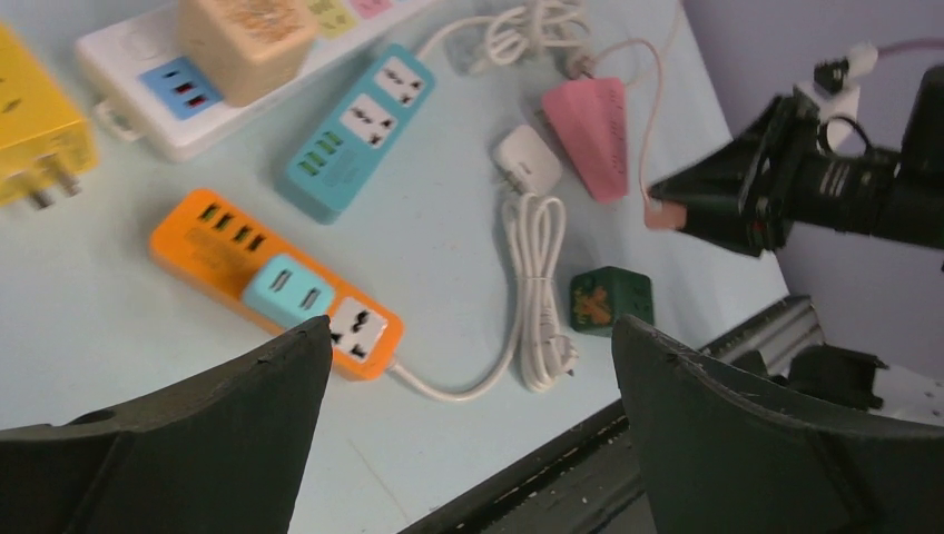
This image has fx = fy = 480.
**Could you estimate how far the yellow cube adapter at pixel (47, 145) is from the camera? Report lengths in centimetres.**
Somewhere near 23 cm.

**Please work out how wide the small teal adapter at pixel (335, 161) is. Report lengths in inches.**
About 2 in.

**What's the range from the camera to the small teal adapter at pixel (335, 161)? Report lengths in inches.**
The camera is 13 in from the small teal adapter at pixel (335, 161).

